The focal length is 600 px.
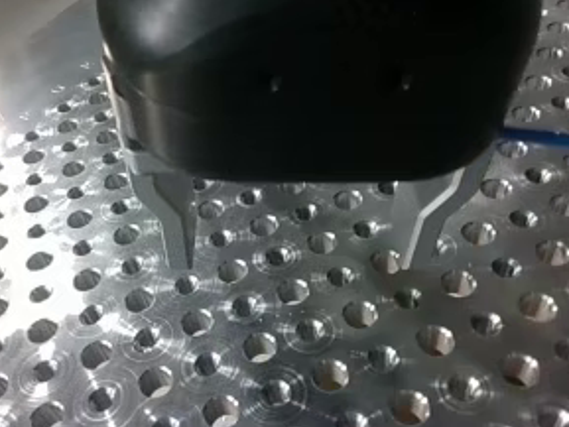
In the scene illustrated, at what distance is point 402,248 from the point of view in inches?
6.65

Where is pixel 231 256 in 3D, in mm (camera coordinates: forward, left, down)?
(182, 16, 13)

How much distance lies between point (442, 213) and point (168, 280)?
8.1 cm

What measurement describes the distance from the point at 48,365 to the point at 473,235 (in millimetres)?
126

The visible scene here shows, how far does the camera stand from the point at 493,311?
159 millimetres

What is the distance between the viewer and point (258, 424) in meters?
0.14

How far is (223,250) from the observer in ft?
0.60

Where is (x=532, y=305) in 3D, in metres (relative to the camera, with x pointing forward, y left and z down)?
(0.159, -0.064, 0.024)

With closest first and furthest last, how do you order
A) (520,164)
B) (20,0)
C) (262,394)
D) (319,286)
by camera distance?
(262,394) < (319,286) < (520,164) < (20,0)

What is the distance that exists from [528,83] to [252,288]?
0.428 ft

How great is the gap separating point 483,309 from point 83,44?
0.22m

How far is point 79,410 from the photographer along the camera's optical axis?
0.492 ft

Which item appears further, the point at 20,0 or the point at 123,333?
the point at 20,0

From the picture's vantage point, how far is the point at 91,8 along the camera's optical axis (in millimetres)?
311

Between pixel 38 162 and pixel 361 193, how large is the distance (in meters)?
0.12

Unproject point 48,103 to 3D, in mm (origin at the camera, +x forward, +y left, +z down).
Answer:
(253, 101, -47)

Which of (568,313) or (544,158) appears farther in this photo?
(544,158)

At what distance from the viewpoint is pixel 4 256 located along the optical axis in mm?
191

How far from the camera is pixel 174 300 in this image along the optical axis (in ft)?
0.56

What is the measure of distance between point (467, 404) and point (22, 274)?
13.5 cm

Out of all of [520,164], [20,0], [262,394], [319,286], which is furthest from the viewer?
[20,0]

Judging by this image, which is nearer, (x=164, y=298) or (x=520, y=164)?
(x=164, y=298)

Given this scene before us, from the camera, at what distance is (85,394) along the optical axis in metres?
0.15
